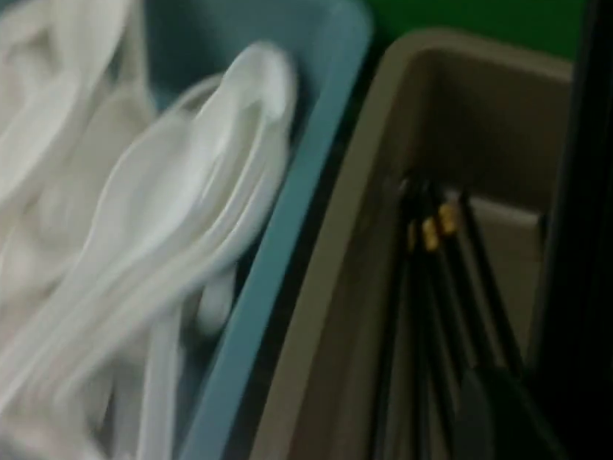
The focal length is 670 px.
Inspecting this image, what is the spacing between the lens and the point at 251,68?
1.223 ft

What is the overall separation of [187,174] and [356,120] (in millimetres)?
98

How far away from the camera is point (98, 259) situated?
293 millimetres

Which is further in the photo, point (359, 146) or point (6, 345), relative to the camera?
point (359, 146)

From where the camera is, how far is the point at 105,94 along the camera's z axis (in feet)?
1.06

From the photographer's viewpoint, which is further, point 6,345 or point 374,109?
point 374,109

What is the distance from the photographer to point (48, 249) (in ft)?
1.01

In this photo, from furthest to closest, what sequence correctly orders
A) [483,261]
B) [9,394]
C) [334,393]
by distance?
[483,261], [334,393], [9,394]

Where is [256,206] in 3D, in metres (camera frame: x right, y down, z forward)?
(-0.024, -0.011, 0.314)

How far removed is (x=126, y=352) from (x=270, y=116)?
0.13 m

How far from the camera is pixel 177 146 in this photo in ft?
1.01

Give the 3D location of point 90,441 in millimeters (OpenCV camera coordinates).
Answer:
(-90, 88, 276)

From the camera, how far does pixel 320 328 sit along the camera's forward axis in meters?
0.28

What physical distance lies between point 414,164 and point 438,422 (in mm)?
156

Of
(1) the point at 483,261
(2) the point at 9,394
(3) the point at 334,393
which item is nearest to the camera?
(2) the point at 9,394

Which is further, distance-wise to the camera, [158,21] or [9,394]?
[158,21]

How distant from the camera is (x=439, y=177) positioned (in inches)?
16.55

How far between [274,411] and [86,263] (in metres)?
0.10

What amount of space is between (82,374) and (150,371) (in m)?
0.03

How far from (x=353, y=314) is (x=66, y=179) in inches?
6.16

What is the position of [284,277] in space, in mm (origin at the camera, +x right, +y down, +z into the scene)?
(-10, 21, 299)

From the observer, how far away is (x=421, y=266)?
386 millimetres

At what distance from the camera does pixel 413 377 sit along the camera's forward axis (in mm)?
356
